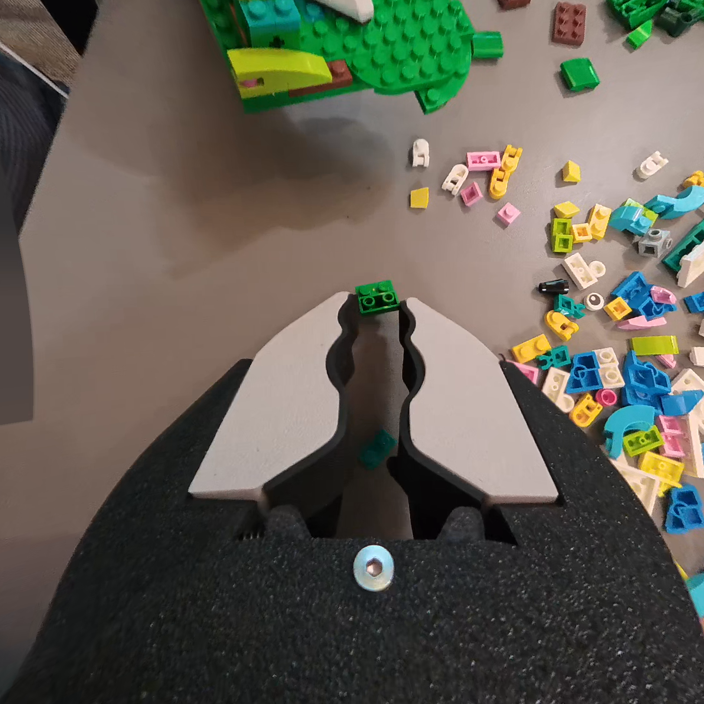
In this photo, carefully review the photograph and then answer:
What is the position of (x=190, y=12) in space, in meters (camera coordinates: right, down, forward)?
(-0.088, -0.186, 0.186)

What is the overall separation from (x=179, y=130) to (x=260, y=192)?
54mm

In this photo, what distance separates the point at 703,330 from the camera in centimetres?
14.4

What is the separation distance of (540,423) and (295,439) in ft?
0.174

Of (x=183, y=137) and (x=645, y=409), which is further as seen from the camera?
(x=183, y=137)

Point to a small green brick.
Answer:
(376, 297)

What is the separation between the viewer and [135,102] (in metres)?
0.179

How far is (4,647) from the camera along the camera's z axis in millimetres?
148

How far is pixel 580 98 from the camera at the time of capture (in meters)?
0.167

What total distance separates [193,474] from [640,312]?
0.586ft

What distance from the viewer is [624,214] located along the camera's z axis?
150 millimetres

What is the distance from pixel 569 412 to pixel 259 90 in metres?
0.170

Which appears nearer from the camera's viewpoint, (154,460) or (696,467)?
(154,460)

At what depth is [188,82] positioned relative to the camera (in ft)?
0.589

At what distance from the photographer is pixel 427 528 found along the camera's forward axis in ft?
0.475

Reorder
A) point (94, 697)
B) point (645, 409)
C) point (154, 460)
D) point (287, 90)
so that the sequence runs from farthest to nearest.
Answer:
point (645, 409), point (287, 90), point (154, 460), point (94, 697)

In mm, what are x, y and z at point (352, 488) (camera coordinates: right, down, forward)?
(1, 56, 149)

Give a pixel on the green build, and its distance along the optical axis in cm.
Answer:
[405, 46], 12.3 cm

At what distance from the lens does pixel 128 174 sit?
0.174 m

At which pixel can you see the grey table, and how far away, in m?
(213, 226), 0.168 m
